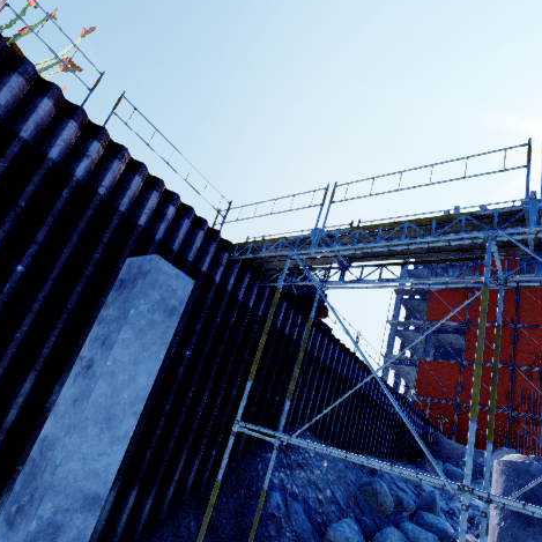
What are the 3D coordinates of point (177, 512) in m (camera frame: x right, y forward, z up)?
(-2.20, 8.17, -5.67)

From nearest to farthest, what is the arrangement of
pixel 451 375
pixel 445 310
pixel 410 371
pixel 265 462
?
pixel 265 462, pixel 451 375, pixel 445 310, pixel 410 371

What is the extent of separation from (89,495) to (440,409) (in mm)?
36417

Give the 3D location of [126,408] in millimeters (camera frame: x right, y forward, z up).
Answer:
(-1491, 3673, -1423)

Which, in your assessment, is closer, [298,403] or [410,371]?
[298,403]

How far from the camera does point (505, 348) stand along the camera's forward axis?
3331 centimetres

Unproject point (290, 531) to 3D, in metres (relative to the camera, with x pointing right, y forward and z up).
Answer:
(0.47, 8.58, -6.40)

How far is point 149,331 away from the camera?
13.0 ft

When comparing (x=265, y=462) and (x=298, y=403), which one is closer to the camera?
(x=265, y=462)

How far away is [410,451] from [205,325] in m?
17.8

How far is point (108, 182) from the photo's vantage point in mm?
7567

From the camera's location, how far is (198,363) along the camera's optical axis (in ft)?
29.8

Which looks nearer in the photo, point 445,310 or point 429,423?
point 429,423

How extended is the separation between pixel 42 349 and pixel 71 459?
12.7 feet

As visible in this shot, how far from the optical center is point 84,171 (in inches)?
285

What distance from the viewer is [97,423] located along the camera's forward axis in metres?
3.43

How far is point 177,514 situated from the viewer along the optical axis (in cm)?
812

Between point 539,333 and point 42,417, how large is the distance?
38175mm

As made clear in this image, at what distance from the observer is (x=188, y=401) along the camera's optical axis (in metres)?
8.80

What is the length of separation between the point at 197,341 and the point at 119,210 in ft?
11.9

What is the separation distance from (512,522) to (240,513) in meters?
5.86

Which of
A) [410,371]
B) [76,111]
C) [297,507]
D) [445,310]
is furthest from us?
[410,371]

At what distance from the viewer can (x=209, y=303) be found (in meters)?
9.56
